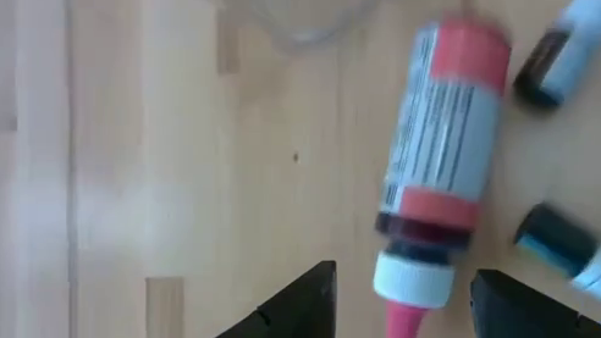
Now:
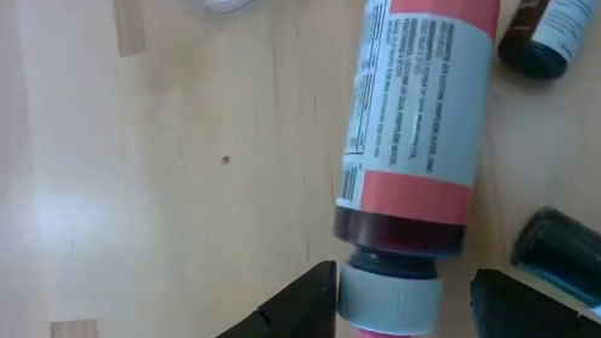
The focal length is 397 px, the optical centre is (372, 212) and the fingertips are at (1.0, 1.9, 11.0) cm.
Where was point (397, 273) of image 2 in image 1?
[420, 259]
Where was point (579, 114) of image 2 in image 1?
[574, 135]
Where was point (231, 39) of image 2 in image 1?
[307, 64]
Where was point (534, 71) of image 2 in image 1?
[539, 105]
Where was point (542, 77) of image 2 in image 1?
[545, 109]
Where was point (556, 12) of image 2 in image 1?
[557, 63]
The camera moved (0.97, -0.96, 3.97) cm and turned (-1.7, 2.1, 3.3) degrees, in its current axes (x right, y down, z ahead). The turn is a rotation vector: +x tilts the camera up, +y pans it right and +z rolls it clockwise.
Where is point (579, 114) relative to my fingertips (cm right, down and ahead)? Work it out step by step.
Match in image 1: (574, 135)
Lens distortion: small
Without the rotation = (574, 135) rotated by (1.7, -2.1, -3.3) degrees = (552, 113)
Disparity in x = 552 − 579 = -27 px
Pixels from centre = 552 − 372 = 180 px
Depth = (focal length × move right − pixels from centre × move ahead) / disparity = (397 × 0.97 − 180 × 3.97) / (-27) = (385.09 − 714.6) / (-27) = -329.51 / (-27) = 12.2 cm
Right of the camera = (x − centre x) × depth / focal length = (579 − 372) × 12.2 / 397 = 6.4 cm
Down from the camera = (y − centre y) × depth / focal length = (114 − 212) × 12.2 / 397 = -3.0 cm
From the fingertips = (right, down, depth) − fingertips = (6.4, -3.0, 12.2) − (1.0, 1.9, 11.0) = (5.4, -4.9, 1.2) cm
Between the fingers? no
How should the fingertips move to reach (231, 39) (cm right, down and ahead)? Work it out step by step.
Match in image 1: (307, 64)
Lens distortion: small
Without the rotation = (307, 64) rotated by (1.7, -2.1, -3.3) degrees = (282, 54)
Disparity in x = 282 − 231 = 51 px
Pixels from centre = 282 − 372 = -90 px
Depth = (focal length × move right − pixels from centre × move ahead) / disparity = (397 × 0.97 − (-90) × 3.97) / 51 = (385.09 − (-357.3)) / 51 = 742.39 / 51 = 14.6 cm
Right of the camera = (x − centre x) × depth / focal length = (231 − 372) × 14.6 / 397 = -5.2 cm
Down from the camera = (y − centre y) × depth / focal length = (39 − 212) × 14.6 / 397 = -6.4 cm
From the fingertips = (right, down, depth) − fingertips = (-5.2, -6.4, 14.6) − (1.0, 1.9, 11.0) = (-6.2, -8.3, 3.6) cm
Between the fingers? no
